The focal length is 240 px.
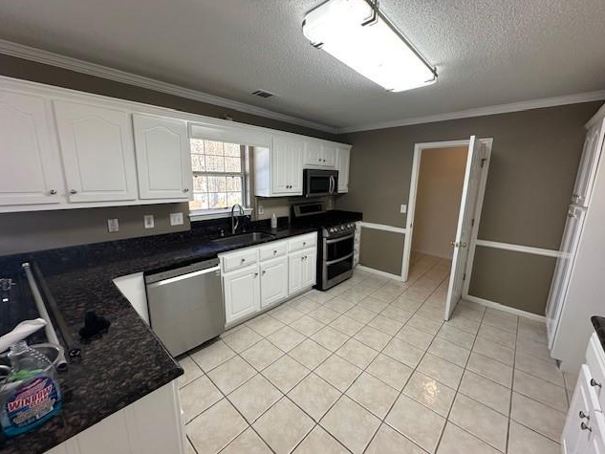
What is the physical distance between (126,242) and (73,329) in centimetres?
130

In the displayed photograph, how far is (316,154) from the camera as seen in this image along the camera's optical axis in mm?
3636

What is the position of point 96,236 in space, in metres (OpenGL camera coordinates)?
(-1.79, -0.08, -2.12)

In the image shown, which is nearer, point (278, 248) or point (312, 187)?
point (278, 248)

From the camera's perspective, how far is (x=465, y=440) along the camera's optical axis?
1561mm

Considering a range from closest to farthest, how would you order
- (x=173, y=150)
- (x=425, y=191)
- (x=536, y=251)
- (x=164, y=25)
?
(x=164, y=25) → (x=173, y=150) → (x=536, y=251) → (x=425, y=191)

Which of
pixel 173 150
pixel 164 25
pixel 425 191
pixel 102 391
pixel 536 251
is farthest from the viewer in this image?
pixel 425 191

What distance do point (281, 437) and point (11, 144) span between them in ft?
8.21

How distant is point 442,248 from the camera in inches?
199

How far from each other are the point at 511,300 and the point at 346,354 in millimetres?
2348

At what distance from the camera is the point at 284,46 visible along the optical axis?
1.66 meters

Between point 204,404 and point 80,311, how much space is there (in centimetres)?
106

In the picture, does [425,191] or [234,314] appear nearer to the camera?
[234,314]

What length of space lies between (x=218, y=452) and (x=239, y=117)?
3116mm

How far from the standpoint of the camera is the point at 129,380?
83 cm

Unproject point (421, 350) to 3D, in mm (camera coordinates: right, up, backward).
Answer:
(1146, -1191, -2371)

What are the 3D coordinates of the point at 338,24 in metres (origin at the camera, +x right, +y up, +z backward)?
(0.19, 1.05, -1.27)

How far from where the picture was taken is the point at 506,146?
2915 mm

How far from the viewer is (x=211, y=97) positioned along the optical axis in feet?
8.70

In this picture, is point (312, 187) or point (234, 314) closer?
point (234, 314)

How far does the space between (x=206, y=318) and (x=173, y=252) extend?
2.24 ft

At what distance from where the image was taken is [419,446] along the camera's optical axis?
4.97 feet

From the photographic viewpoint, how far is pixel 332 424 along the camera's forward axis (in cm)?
164
